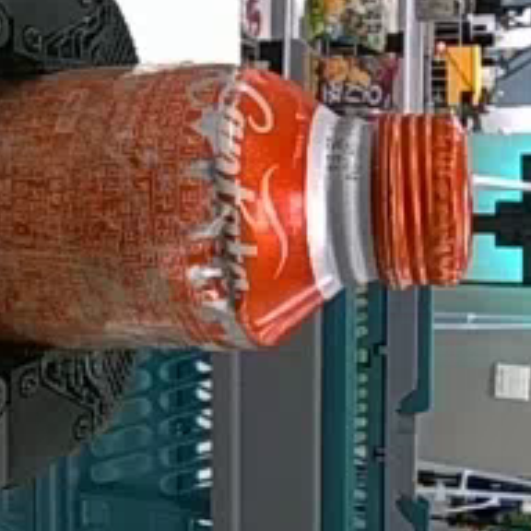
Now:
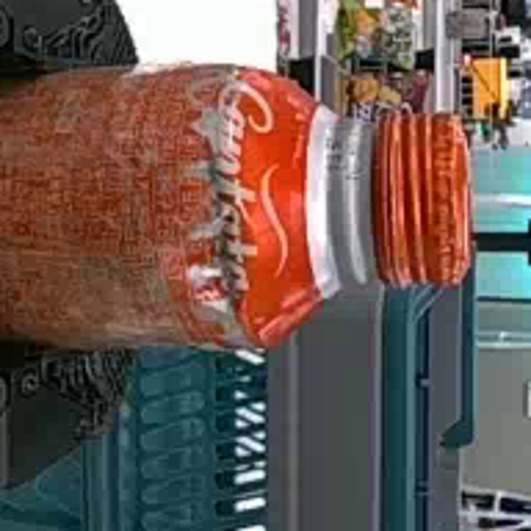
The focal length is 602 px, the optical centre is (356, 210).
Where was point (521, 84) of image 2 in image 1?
[494, 72]
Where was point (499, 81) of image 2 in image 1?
[473, 69]
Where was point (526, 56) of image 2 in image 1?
[500, 45]
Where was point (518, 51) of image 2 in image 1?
[492, 39]
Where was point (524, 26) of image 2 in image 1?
[498, 14]
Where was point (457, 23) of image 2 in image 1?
[427, 5]
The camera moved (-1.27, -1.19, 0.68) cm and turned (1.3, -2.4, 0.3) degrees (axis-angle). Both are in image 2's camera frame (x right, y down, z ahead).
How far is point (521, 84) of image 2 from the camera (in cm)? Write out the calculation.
Match in image 1: (494, 72)
Lens distortion: small
Without the rotation = (494, 72) rotated by (-1.3, 2.4, -0.3) degrees = (519, 84)
Disparity in x = 519 − 521 = -2 px, too small to triangulate
Depth by eye ≈ 835.9 cm
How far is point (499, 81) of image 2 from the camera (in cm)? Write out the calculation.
Match in image 1: (473, 69)
Lens distortion: small
Without the rotation = (473, 69) rotated by (-1.3, 2.4, -0.3) degrees = (498, 81)
Disparity in x = 498 − 499 = -1 px, too small to triangulate
Depth by eye ≈ 758.8 cm
